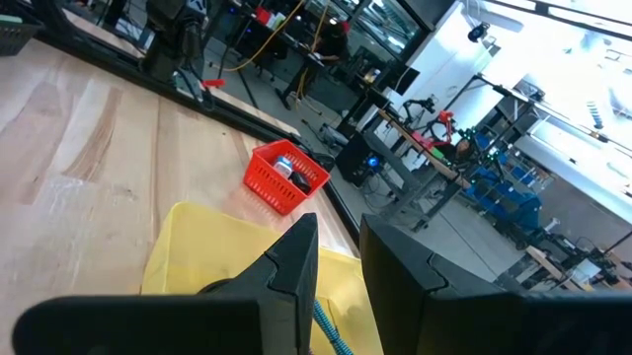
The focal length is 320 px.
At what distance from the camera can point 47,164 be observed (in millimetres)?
301

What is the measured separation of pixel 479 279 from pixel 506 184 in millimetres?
5237

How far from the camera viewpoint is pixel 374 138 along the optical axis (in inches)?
145.83

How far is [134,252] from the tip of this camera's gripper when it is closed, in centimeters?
25.4

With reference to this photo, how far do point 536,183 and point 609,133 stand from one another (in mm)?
1014

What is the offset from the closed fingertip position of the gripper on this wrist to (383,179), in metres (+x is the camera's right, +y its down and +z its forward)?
(0.792, 0.035, 3.572)

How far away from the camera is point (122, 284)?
0.260 m

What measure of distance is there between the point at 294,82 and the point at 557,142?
3.745 m

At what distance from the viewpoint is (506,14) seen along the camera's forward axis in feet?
13.608

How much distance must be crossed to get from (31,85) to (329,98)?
437.0cm

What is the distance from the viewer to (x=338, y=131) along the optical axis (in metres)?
4.488

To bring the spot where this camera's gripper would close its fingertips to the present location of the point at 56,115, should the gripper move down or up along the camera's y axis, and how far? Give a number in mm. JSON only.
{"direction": "up", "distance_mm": 85}

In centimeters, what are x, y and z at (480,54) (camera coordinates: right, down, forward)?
(233.5, -168.8, 445.0)

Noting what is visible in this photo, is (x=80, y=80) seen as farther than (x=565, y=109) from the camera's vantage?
No

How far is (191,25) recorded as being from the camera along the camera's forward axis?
0.502 m

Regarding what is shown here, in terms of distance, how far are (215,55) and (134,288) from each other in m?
4.138

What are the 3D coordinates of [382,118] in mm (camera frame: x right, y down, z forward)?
(849, -694, 3943)

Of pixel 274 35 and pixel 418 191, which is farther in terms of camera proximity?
pixel 274 35

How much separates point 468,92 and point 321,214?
446.9 centimetres

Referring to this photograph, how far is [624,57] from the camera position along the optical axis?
354.5 cm

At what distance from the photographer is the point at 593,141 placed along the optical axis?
4.186 meters

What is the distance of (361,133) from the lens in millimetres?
3708

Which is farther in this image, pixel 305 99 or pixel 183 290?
pixel 305 99

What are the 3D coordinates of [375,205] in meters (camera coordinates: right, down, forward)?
(0.686, 0.334, 3.545)

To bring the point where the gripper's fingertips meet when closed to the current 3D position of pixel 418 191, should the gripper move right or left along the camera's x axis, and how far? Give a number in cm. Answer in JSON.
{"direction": "right", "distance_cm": 104.3}

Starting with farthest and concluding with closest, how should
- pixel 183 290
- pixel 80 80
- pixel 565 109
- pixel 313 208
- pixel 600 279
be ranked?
pixel 565 109 > pixel 600 279 > pixel 313 208 > pixel 80 80 > pixel 183 290

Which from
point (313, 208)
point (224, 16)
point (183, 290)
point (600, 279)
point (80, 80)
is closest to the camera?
point (183, 290)
